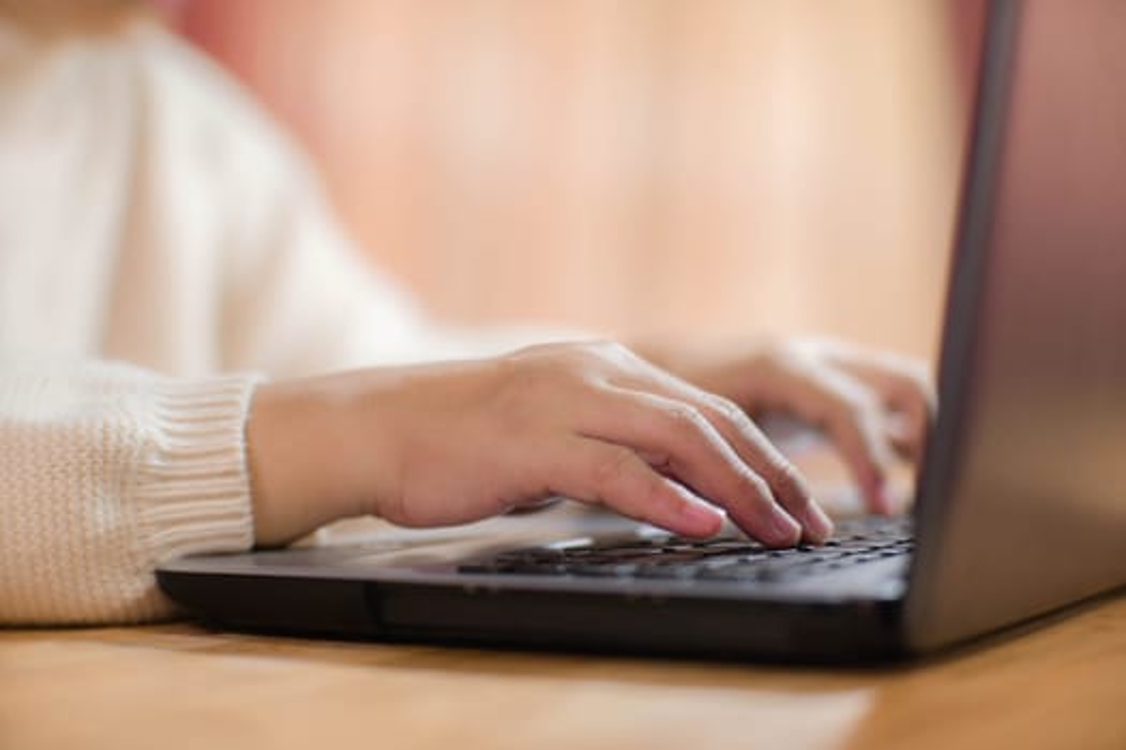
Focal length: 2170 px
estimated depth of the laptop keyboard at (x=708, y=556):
650 millimeters.
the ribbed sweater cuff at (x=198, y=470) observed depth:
703 millimeters.
